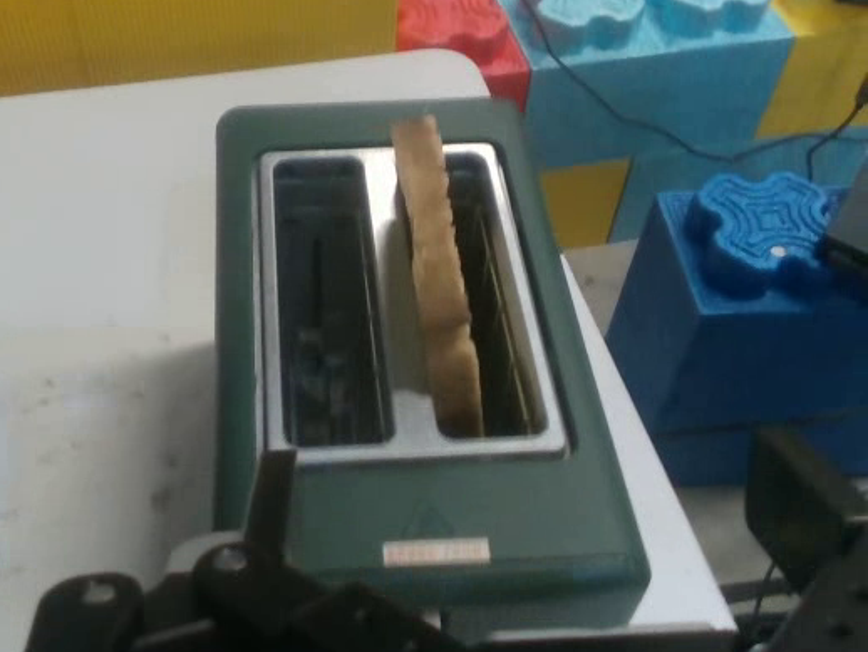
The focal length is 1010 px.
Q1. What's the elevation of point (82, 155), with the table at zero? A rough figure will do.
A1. 0 mm

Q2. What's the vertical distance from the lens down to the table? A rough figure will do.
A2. 423 mm

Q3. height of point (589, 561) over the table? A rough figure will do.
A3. 155 mm

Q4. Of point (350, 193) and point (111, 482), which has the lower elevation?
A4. point (111, 482)

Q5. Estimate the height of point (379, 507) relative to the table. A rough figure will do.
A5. 157 mm

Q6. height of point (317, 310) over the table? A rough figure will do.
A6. 74 mm

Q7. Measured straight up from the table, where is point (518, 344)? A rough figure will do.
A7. 149 mm

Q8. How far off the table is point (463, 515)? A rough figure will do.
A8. 157 mm

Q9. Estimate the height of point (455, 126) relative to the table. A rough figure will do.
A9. 156 mm

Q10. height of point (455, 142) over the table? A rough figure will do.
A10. 155 mm

